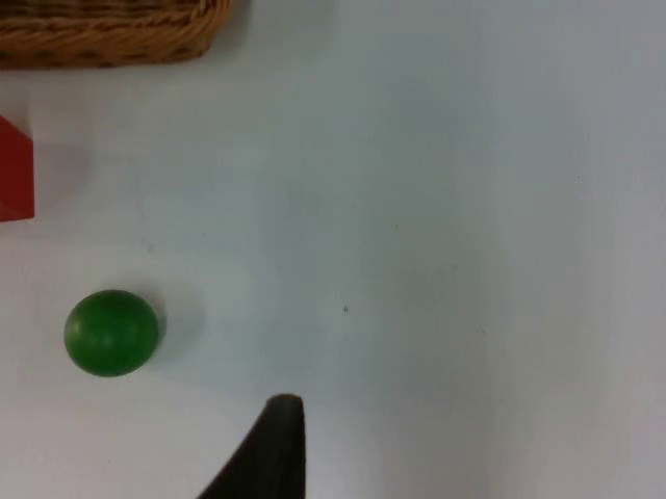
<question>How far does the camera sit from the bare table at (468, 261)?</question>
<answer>35.6 centimetres</answer>
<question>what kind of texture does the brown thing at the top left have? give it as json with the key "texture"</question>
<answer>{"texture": "woven"}</answer>
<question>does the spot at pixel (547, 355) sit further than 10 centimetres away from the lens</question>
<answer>Yes</answer>
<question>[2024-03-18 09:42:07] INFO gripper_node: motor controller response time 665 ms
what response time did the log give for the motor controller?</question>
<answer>665 ms</answer>
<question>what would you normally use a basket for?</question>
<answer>holding or carrying things</answer>
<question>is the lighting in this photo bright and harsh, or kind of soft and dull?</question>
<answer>the lighting is soft and a bit dull, with only faint shadows.</answer>
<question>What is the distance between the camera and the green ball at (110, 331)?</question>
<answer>31.2 centimetres</answer>
